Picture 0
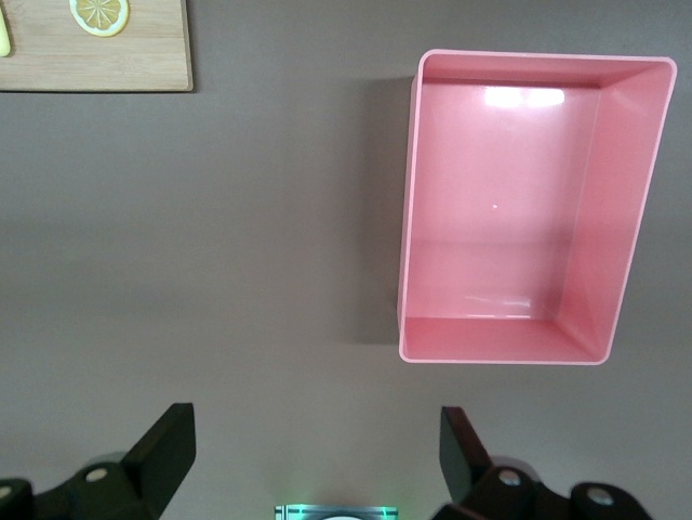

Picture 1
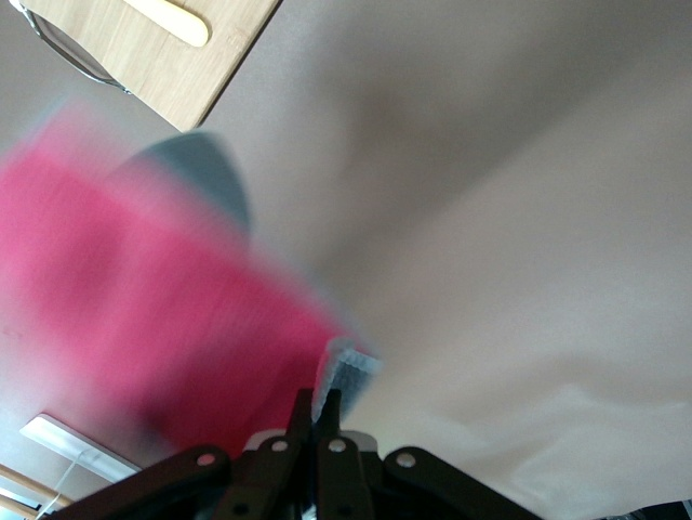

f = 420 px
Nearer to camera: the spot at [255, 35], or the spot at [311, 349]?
The spot at [311, 349].
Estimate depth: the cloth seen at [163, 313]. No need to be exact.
180 millimetres.
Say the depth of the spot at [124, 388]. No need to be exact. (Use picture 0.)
591 millimetres.
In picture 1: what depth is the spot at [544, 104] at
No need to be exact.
347 millimetres.
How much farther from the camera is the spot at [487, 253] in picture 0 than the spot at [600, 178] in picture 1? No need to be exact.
164 millimetres.
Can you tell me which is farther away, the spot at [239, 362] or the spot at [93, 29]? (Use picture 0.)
The spot at [239, 362].
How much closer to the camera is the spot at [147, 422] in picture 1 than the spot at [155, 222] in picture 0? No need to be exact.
349 millimetres.
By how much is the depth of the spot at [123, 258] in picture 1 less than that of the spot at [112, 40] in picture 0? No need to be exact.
268 millimetres.
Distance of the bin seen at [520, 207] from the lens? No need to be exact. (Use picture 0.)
523 millimetres.
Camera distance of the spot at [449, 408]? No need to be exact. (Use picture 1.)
594 millimetres.
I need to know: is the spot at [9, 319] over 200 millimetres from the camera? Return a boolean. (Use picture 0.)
True
